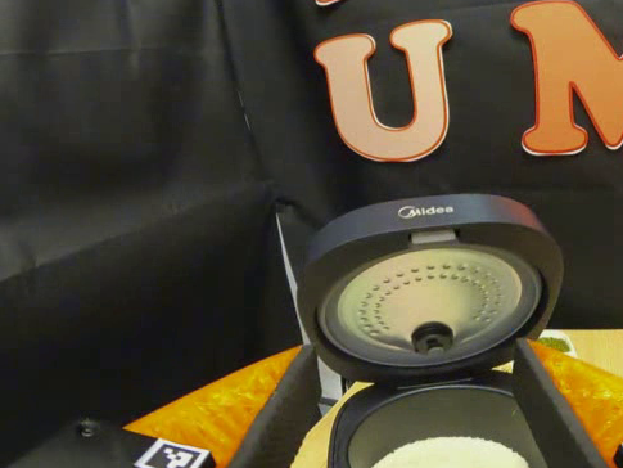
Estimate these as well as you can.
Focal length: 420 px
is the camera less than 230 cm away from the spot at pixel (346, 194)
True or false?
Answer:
true
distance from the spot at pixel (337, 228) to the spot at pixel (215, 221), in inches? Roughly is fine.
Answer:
approx. 26 in
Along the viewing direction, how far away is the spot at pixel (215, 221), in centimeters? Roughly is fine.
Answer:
approx. 91 cm
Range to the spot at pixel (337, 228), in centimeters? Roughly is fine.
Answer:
approx. 30 cm
